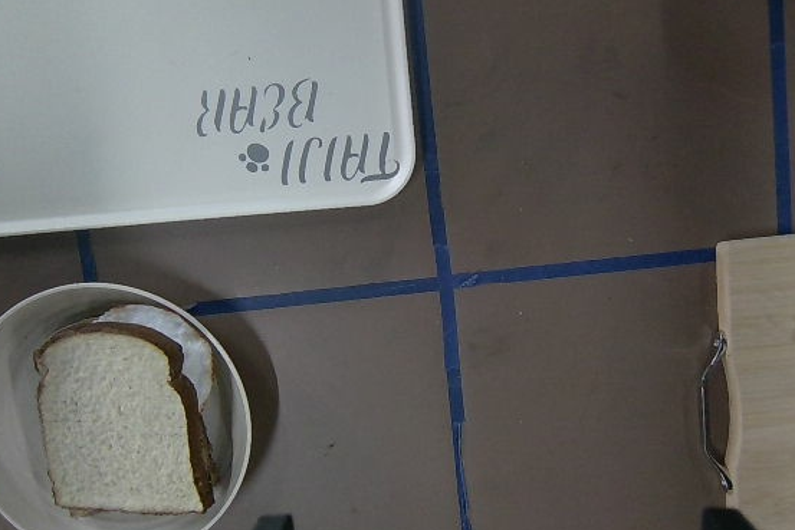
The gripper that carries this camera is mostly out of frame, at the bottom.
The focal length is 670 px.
Measure the gap from the fingertips to the bread near (122, 428). Answer in a sentence.
Answer: It measures 14.0 inches.
